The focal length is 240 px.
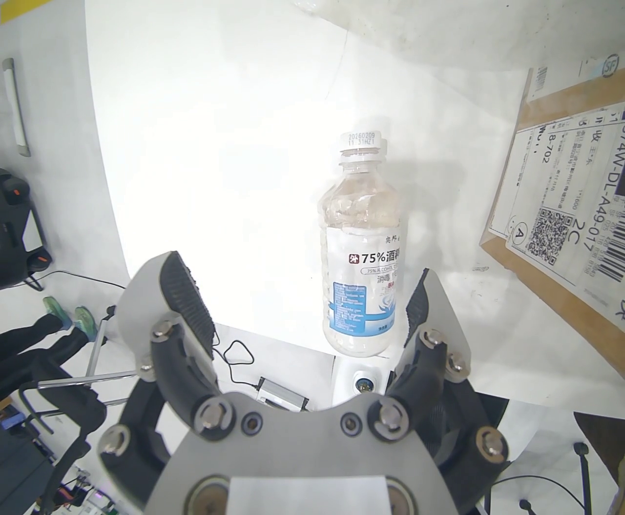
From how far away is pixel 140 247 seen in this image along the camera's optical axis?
1.013 ft

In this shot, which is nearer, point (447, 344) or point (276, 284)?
point (447, 344)

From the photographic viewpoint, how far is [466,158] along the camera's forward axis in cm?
17.8

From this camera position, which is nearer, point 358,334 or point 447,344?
point 447,344

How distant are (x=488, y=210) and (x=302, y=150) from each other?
166mm

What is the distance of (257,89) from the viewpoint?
0.197 m

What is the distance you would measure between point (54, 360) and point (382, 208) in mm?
2005

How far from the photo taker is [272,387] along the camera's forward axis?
117.8 centimetres

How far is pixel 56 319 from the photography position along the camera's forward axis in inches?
59.03

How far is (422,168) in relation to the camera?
7.44 inches

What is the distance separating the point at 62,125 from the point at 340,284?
1.558 meters

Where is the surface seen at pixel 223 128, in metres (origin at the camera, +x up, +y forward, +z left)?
(0.125, 0.218, 0.077)

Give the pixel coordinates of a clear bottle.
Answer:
[361, 253]

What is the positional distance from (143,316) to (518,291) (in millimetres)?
284

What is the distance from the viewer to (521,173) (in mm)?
147

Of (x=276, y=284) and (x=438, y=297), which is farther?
(x=276, y=284)

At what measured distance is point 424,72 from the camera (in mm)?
164

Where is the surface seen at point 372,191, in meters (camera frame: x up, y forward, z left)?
(0.038, 0.128, -0.037)
